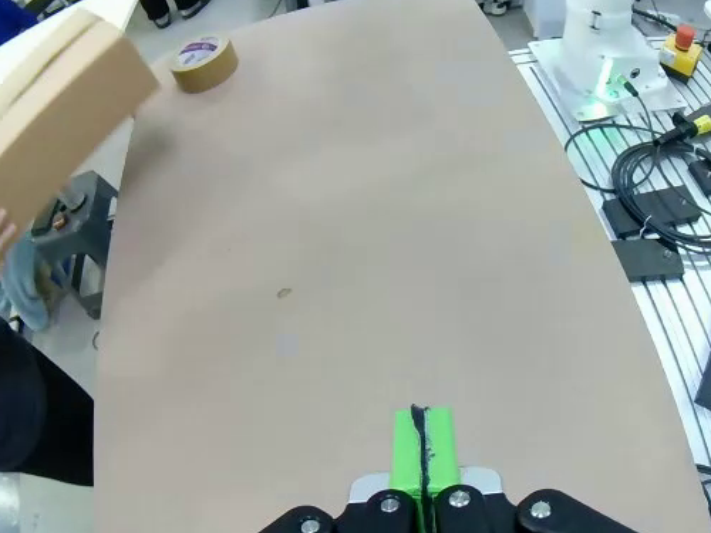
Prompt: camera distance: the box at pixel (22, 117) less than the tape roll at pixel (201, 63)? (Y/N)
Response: Y

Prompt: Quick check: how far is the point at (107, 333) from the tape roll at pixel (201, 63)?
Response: approx. 17.5 in

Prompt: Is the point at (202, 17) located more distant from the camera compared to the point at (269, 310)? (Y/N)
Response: Y

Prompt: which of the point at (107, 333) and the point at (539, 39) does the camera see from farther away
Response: the point at (539, 39)

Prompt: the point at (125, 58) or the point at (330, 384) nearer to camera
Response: the point at (330, 384)

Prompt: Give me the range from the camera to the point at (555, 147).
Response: approx. 23.2 in

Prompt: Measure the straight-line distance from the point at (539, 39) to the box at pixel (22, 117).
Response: approx. 86.0 in

